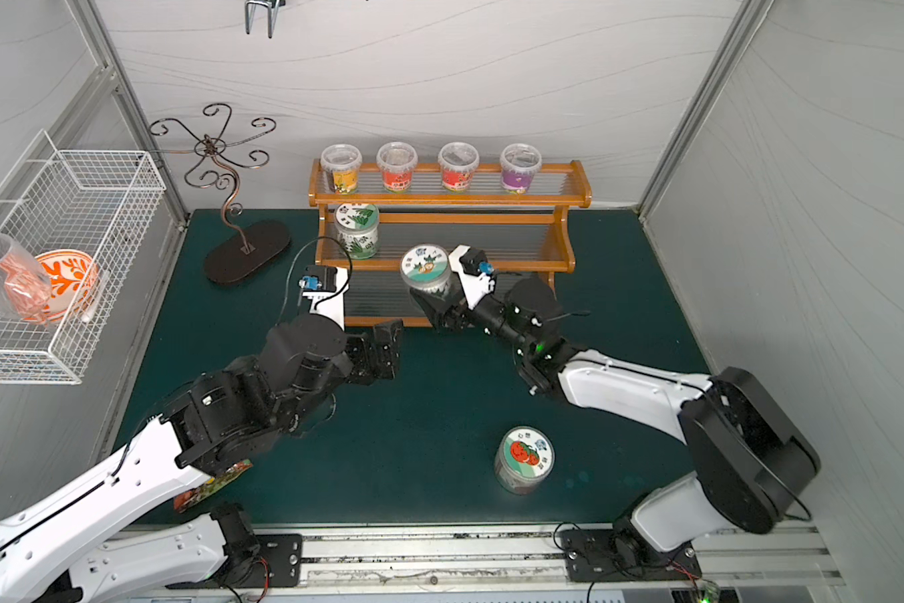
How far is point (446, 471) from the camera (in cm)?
84.0
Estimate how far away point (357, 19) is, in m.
0.910
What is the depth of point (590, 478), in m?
0.832
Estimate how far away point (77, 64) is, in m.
0.875
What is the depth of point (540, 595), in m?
0.729
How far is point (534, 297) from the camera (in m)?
0.658
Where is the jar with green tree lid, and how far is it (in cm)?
(357, 222), 89.5 cm
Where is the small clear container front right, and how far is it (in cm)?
(520, 161), 84.2 cm
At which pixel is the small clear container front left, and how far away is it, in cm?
(458, 161), 83.9 cm
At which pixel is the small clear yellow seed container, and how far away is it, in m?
(341, 162), 0.828 m
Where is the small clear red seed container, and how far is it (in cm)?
(397, 161), 83.7 cm
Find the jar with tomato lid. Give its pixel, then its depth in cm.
(524, 458), 77.2 cm
